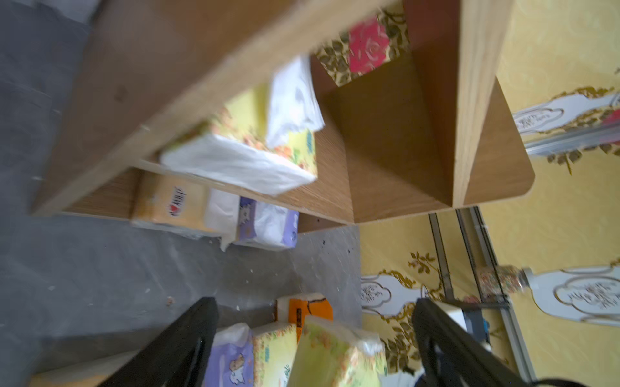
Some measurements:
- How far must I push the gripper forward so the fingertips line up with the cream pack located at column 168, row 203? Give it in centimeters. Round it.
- ~12 cm.
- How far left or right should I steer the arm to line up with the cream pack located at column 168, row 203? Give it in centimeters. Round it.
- Left 14 cm.
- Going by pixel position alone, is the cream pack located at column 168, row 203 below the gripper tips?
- No.
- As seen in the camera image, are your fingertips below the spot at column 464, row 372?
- No.
